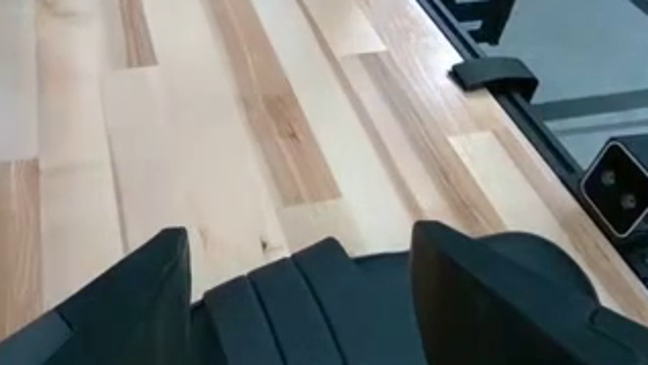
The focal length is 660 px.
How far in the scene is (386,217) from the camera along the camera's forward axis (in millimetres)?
410

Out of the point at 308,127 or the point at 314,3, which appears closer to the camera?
the point at 308,127

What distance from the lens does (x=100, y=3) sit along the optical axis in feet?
1.751

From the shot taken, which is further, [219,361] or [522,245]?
[522,245]

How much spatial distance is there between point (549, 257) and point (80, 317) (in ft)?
1.077

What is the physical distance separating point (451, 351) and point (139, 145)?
36.1 cm

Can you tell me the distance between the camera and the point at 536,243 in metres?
0.371

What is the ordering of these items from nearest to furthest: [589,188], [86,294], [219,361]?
[86,294]
[219,361]
[589,188]

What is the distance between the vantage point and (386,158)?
445mm

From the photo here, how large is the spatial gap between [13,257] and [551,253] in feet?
0.960

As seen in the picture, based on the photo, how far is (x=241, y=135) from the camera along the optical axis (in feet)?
1.456

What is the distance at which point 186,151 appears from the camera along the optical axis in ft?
1.400

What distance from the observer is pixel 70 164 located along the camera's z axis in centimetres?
40.6

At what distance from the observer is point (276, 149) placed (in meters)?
0.439

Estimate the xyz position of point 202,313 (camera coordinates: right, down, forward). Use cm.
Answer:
(-5.8, 6.1, 30.9)

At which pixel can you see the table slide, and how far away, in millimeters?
(302, 359), 281 millimeters

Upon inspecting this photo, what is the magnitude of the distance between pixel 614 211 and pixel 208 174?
244 mm

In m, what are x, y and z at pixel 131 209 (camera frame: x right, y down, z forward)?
(-0.116, 0.016, 0.389)
